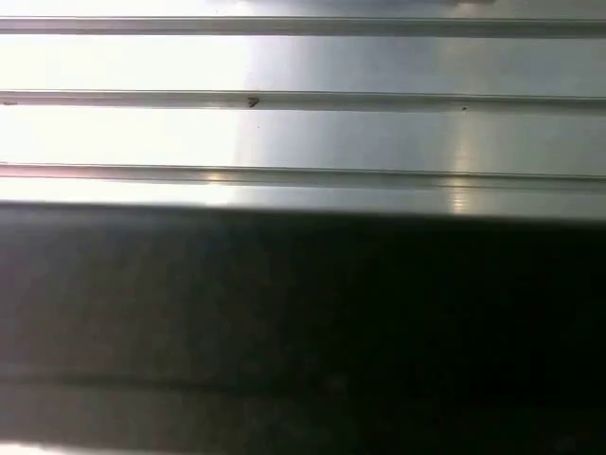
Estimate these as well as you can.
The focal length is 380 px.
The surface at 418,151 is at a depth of 0.195 meters.
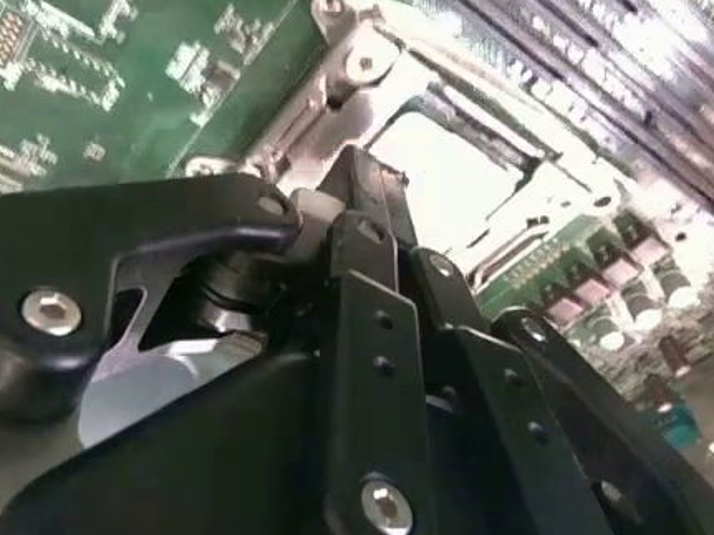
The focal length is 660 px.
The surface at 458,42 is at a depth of 0.148 meters.
